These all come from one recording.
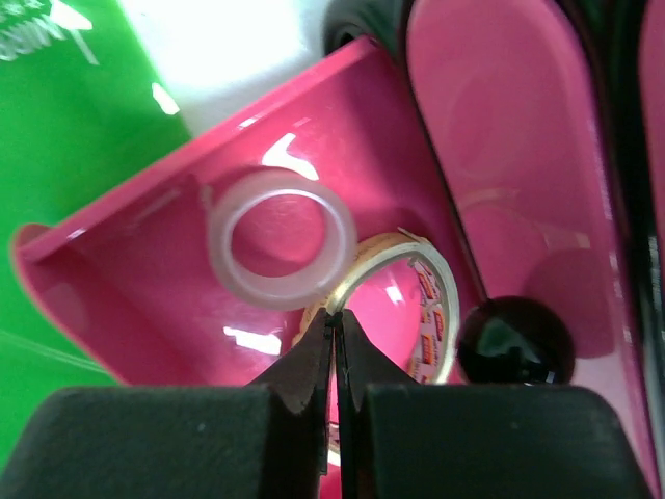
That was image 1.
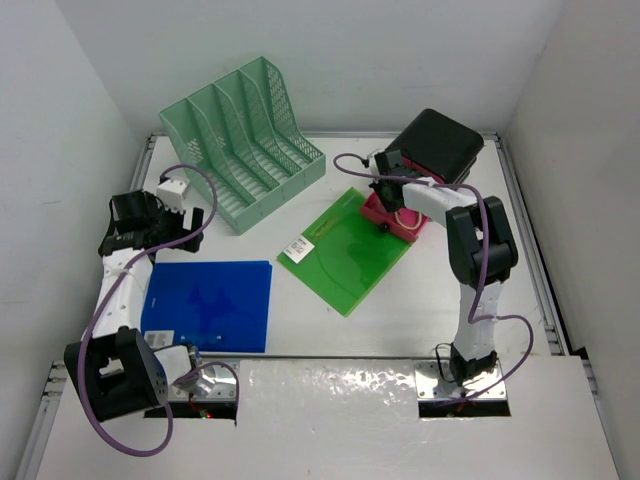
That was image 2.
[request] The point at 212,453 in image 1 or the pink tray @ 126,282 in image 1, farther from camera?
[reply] the pink tray @ 126,282 in image 1
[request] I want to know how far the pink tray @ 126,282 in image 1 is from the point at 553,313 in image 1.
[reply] 14.0 centimetres
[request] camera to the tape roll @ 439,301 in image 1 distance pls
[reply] 17.8 centimetres
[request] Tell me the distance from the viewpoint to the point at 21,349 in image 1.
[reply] 14.8 centimetres
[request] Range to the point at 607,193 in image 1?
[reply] 7.3 centimetres
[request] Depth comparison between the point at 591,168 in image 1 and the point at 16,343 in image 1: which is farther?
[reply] the point at 16,343 in image 1
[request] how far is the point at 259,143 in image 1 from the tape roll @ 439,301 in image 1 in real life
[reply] 9.9 centimetres
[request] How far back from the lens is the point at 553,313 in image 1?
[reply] 10.5 centimetres
